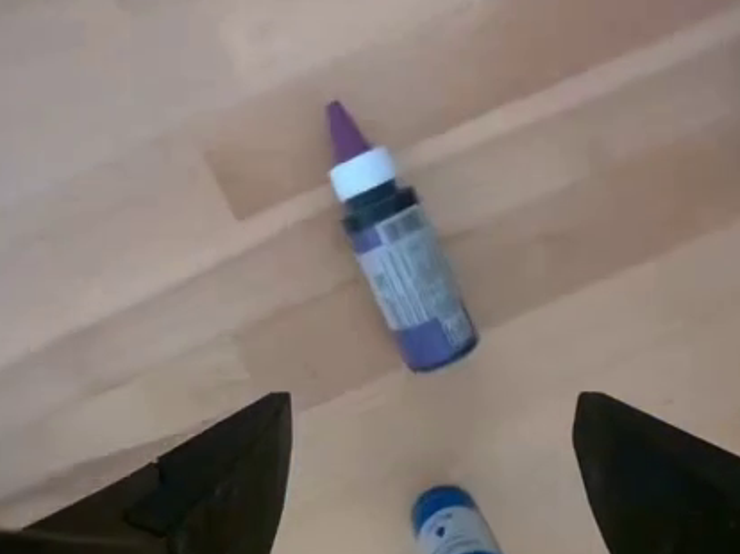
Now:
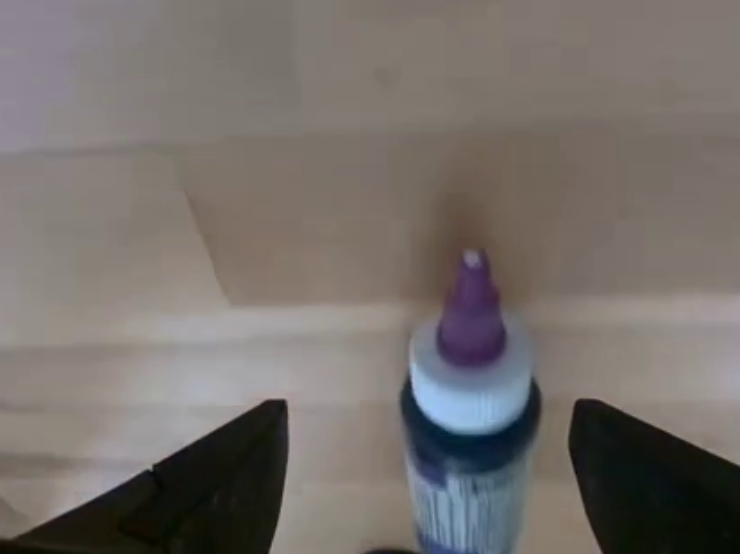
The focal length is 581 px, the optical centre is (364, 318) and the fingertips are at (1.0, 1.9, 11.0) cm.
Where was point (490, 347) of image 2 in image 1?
[363, 148]
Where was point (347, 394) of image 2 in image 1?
[330, 278]
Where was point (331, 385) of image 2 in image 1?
[317, 272]
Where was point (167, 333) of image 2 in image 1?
[203, 260]
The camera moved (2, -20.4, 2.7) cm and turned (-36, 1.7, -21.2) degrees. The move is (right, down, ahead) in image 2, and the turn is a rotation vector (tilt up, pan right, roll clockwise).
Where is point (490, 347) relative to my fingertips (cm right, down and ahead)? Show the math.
Match in image 1: (363, 148)
Lens distortion: small
Without the rotation = (363, 148) rotated by (36, -1.7, 21.2) degrees = (530, -402)
Shift in y = -402 - 347 = -749 px
Pixels from centre = -402 - 318 = -720 px
Depth = (focal length × move down - pixels from centre × move ahead) / shift = (581 × (-20.4) - (-720) × 2.7) / (-749) = (-11852.4 - (-1944)) / (-749) = -9908.4 / (-749) = 13.2 cm
Right of the camera = (x - centre x) × depth / focal length = (490 - 364) × 13.2 / 581 = 2.9 cm
Down from the camera = (y - centre y) × depth / focal length = (347 - 318) × 13.2 / 581 = 0.7 cm
Offset = (right, down, depth) - fingertips = (2.9, 0.7, 13.2) - (1.0, 1.9, 11.0) = (1.9, -1.2, 2.2) cm
Between the fingers? no
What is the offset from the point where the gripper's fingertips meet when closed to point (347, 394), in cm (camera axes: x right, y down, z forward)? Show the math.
Match in image 1: (330, 278)
Lens distortion: small
Without the rotation = (330, 278) rotated by (36, -1.7, 21.2) degrees = (405, -176)
Shift in y = -176 - 394 = -570 px
Pixels from centre = -176 - 318 = -494 px
Depth = (focal length × move down - pixels from centre × move ahead) / shift = (581 × (-20.4) - (-494) × 2.7) / (-570) = (-11852.4 - (-1333.8)) / (-570) = -10518.6 / (-570) = 18.5 cm
Right of the camera = (x - centre x) × depth / focal length = (347 - 364) × 18.5 / 581 = -0.5 cm
Down from the camera = (y - centre y) × depth / focal length = (394 - 318) × 18.5 / 581 = 2.4 cm
Offset = (right, down, depth) - fingertips = (-0.5, 2.4, 18.5) - (1.0, 1.9, 11.0) = (-1.5, 0.5, 7.5) cm
Between the fingers? no
